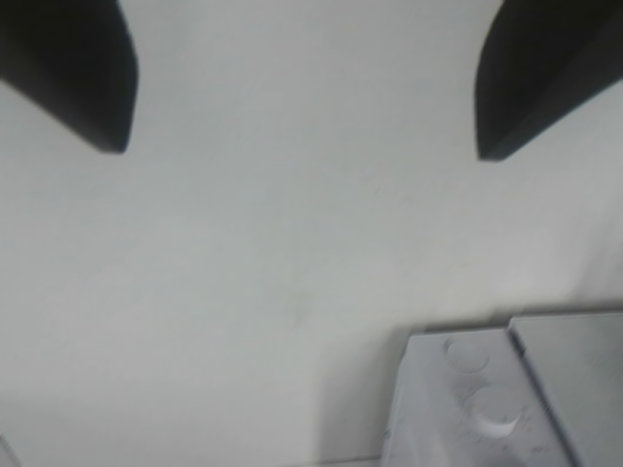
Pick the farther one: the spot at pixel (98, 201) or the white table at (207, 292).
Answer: white table at (207, 292)
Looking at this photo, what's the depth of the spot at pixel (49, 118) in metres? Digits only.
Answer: 0.37
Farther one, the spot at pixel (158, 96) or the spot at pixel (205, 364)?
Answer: spot at pixel (205, 364)
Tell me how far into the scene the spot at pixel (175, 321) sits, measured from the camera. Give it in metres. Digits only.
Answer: 0.50
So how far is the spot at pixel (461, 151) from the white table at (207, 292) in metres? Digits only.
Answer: 0.23
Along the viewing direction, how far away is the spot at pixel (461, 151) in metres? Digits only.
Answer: 0.43
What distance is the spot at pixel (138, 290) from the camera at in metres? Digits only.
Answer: 0.47
